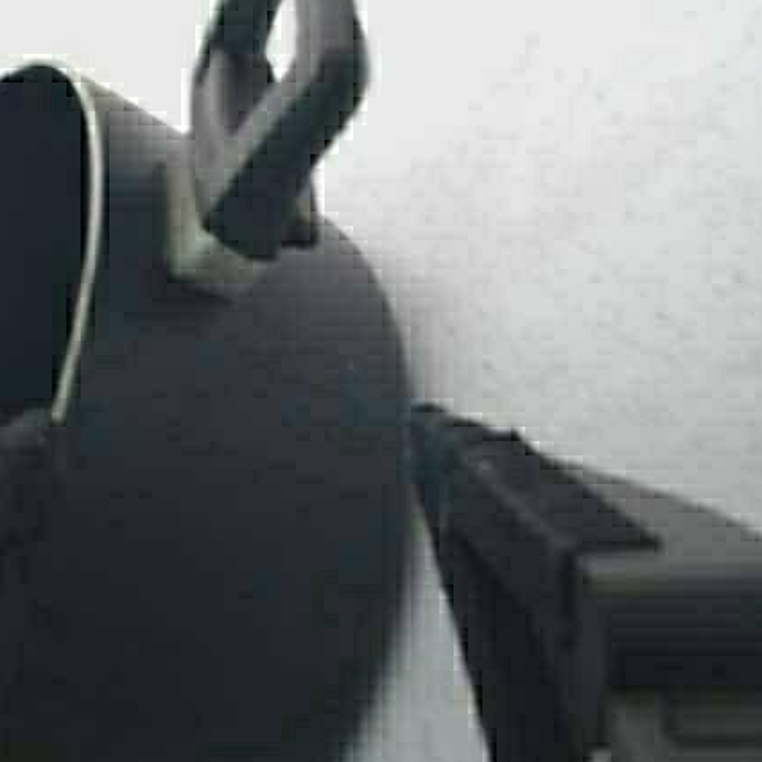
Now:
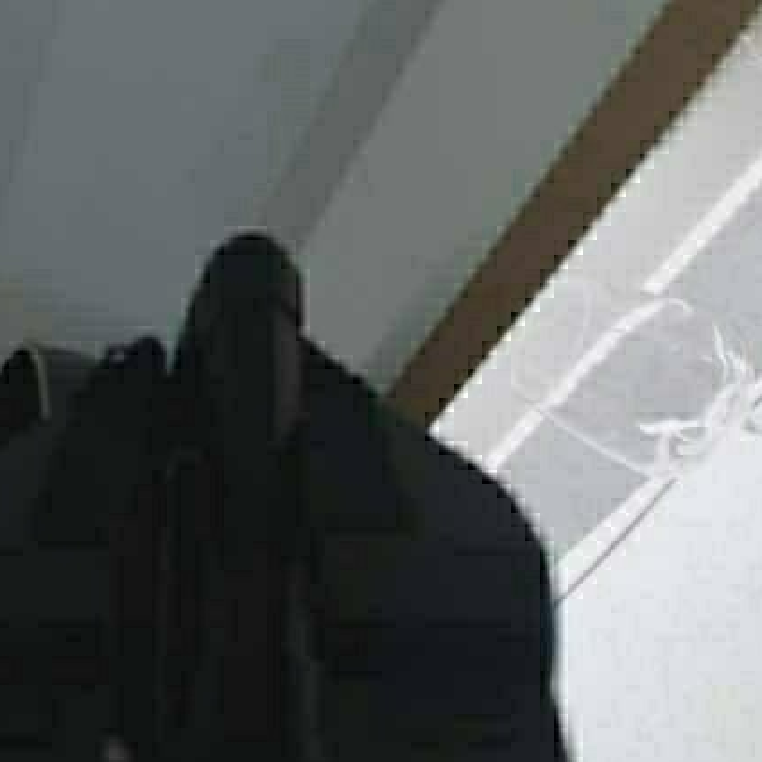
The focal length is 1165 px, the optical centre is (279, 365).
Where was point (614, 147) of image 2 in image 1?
out of view
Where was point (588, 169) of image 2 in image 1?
out of view
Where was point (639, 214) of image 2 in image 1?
out of view
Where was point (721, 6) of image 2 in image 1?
out of view
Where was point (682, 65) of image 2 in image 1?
out of view
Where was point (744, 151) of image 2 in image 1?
out of view
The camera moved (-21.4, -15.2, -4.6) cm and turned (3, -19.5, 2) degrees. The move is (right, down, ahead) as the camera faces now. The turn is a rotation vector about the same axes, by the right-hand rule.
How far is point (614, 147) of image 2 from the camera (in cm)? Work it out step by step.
Match in image 1: out of view, so can't triangulate
Depth ~ 24.3 cm
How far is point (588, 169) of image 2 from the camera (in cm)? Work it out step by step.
Match in image 1: out of view, so can't triangulate
Depth ~ 24.8 cm
